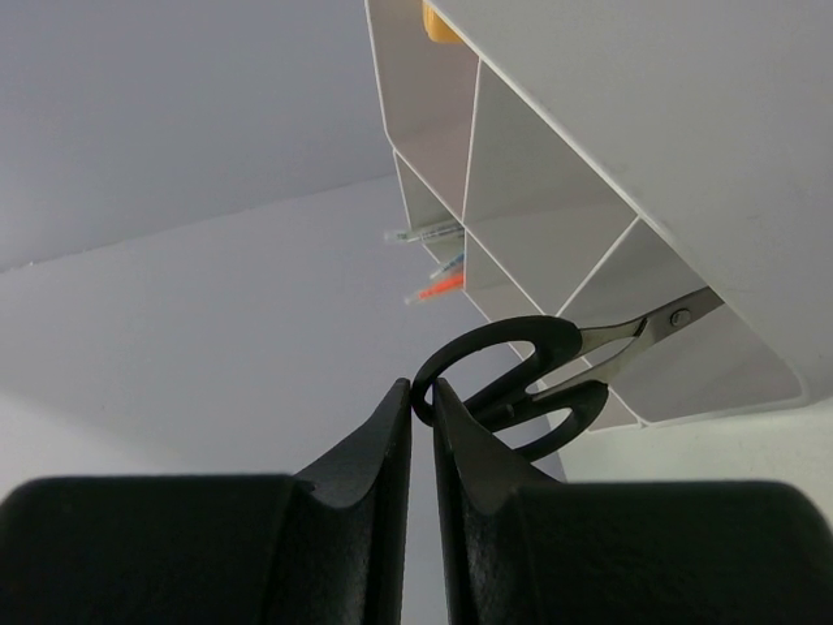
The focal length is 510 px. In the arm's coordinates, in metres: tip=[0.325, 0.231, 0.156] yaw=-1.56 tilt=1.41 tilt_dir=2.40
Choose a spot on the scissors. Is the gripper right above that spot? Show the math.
Scissors: at (527, 371)
Spot straight below the gripper: (591, 341)
Error right in the picture: about 0.001 m
Error up in the picture: about 0.011 m (measured in the arm's xy plane; from this camera angle, the point appears below the landing spot)
Picture right, in the arm's axes = (cos(yaw), sin(yaw)) = (cos(-1.56), sin(-1.56)) = (0.011, -1.000)
Picture up, in the arm's axes = (-sin(yaw), cos(yaw)) = (1.000, 0.011)
Move = error right * picture right + error up * picture up = 0.001 * (0.011, -1.000) + 0.011 * (1.000, 0.011) = (0.011, -0.001) m
Target = tip + move = (0.325, 0.231) + (0.011, -0.001) = (0.336, 0.230) m
Distance to move = sqrt(0.011^2 + (-0.001)^2) = 0.011 m
Lined up (within 0.02 m)? 0.011 < 0.02, so yes
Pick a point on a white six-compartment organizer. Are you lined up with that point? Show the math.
White six-compartment organizer: at (729, 117)
Spot straight below the gripper: (591, 341)
Error right in the picture: about -0.049 m (measured in the arm's xy plane; from this camera angle, the point appears right of the landing spot)
Error up in the picture: about 0.027 m
Picture right, in the arm's axes = (cos(yaw), sin(yaw)) = (cos(-1.56), sin(-1.56)) = (0.011, -1.000)
Picture up, in the arm's axes = (-sin(yaw), cos(yaw)) = (1.000, 0.011)
Move = error right * picture right + error up * picture up = -0.049 * (0.011, -1.000) + 0.027 * (1.000, 0.011) = (0.026, 0.049) m
Target = tip + move = (0.325, 0.231) + (0.026, 0.049) = (0.351, 0.280) m
Distance to move = sqrt(0.026^2 + 0.049^2) = 0.055 m
Lined up (within 0.02 m)? 0.055 >= 0.02, so no
